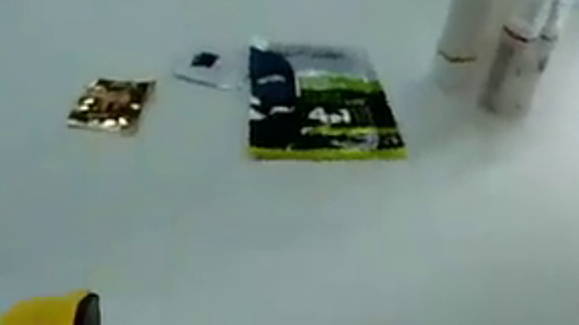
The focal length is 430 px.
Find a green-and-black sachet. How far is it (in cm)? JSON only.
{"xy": [323, 103], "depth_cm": 35.1}
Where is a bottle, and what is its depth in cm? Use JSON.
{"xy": [517, 29], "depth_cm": 33.4}
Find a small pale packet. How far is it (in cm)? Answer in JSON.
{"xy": [210, 65], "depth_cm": 37.3}
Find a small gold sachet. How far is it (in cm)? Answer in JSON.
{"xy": [111, 103], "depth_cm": 31.2}
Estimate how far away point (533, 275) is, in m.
0.25
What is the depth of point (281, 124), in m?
0.33
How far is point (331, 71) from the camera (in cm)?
39.2
